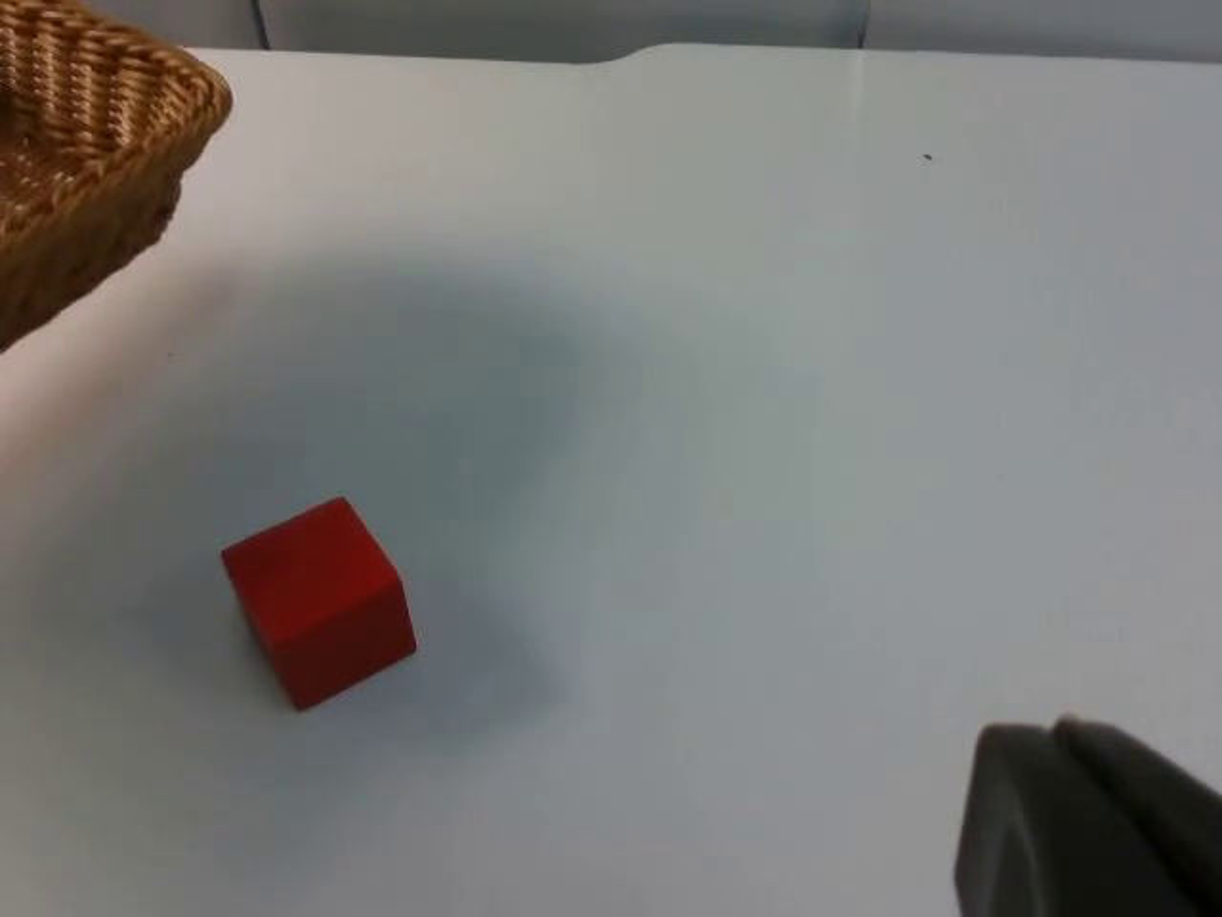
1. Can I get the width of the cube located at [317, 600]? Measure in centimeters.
5.3 centimeters
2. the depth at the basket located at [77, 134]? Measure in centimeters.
48.0 centimeters
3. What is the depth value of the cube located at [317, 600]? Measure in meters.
0.411 meters
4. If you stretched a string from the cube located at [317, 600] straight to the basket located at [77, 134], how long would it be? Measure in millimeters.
228 millimeters
